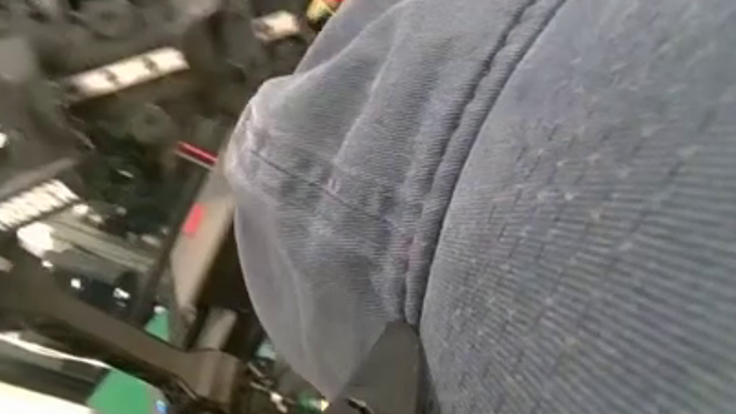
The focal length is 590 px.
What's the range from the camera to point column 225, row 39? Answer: 11.8in
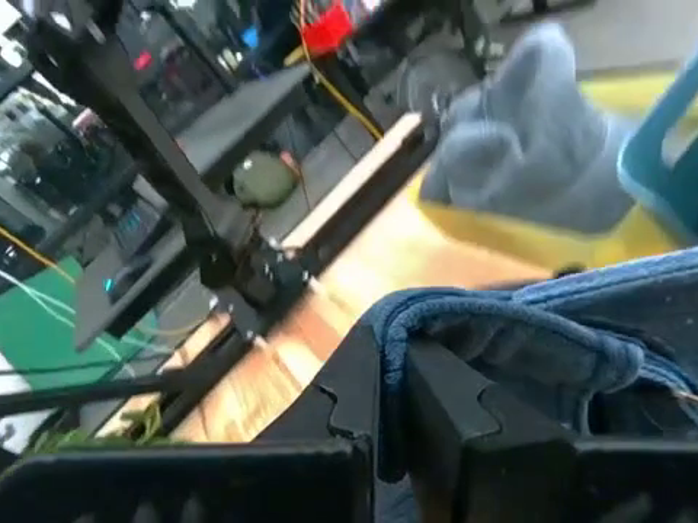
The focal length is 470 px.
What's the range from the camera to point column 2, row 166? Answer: 119.9in
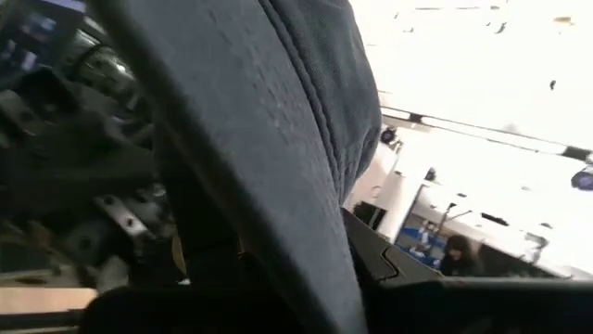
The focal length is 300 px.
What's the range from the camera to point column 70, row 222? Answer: 8.1in
